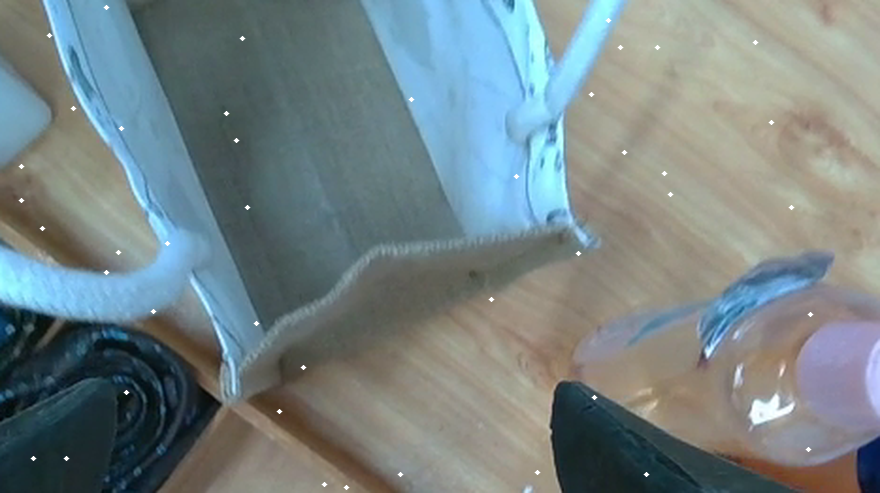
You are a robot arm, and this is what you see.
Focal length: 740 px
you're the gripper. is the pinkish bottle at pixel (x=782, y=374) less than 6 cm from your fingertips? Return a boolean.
false
